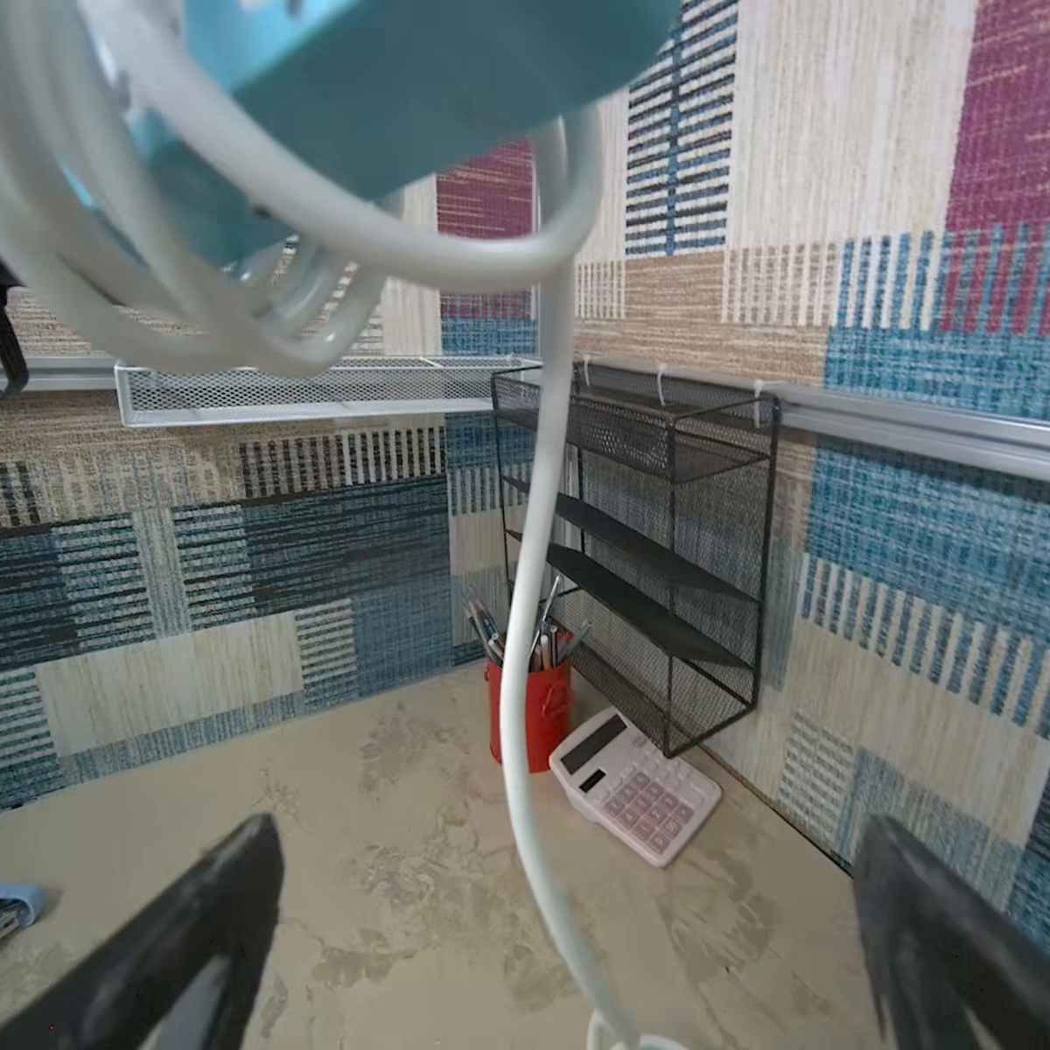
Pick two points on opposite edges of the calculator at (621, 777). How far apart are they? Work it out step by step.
Physical size: about 15.1 cm
Edges: (566, 737), (695, 831)
Size in pixels = sqrt((695 - 566)^2 + (831 - 737)^2) = 160 px
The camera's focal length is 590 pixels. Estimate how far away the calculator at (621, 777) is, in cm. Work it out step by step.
Depth = focal length * physical size / size in pixels = 590 * 15.1 / 160 = 55.7 cm
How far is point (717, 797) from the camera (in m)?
0.599
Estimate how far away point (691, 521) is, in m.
0.674
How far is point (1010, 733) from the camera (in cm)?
42.9
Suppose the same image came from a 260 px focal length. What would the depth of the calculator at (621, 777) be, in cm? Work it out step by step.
Depth = focal length * physical size / size in pixels = 260 * 15.1 / 160 = 24.5 cm
